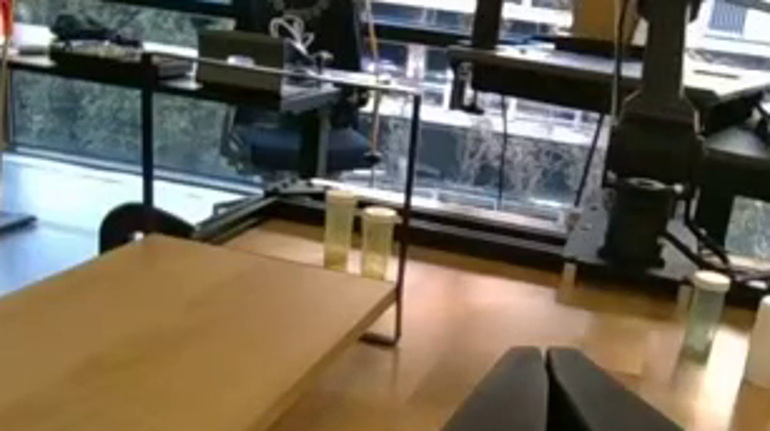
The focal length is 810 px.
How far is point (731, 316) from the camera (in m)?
0.768
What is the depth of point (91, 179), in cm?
395.3
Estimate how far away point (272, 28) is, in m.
2.705
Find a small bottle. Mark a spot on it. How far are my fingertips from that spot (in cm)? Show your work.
Where the fingertips would meet: pixel (546, 389), depth ≈ 11.0 cm
Small bottle: pixel (711, 281), depth ≈ 65.4 cm
Ahead = object depth − fingertip depth = 65.4 − 11.0 = 54.4 cm
Right of the fingertips ≈ 18.3 cm
Down from the fingertips ≈ 0.8 cm
Total distance = √(ahead² + right² + down²) = √(54.4² + 18.3² + 0.8²) = 57.4 cm
